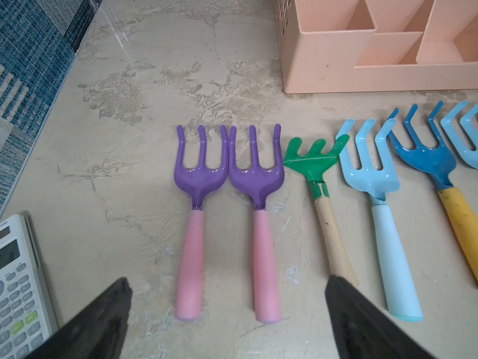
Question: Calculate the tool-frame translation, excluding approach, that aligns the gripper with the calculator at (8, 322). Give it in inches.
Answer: It's 9.0in left and 5.1in down in the gripper's frame.

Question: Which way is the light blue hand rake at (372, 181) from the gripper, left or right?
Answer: Right, I think.

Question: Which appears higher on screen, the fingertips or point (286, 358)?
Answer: The fingertips are higher in the picture.

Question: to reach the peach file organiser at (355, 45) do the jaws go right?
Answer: Yes.

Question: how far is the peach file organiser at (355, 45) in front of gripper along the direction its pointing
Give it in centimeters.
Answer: The peach file organiser at (355, 45) is 21.2cm ahead.

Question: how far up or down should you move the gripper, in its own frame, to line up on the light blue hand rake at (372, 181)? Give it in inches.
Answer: The gripper should go 1.3in down.

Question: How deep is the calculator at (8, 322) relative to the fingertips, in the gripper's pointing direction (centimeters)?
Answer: Looks like 5.6cm.

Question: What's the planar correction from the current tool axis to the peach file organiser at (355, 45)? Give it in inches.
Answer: Move 5.7in right and 4.3in up.

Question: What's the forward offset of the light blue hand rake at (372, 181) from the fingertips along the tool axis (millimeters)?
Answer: 158mm.

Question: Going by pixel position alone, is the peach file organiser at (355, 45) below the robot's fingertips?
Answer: No.

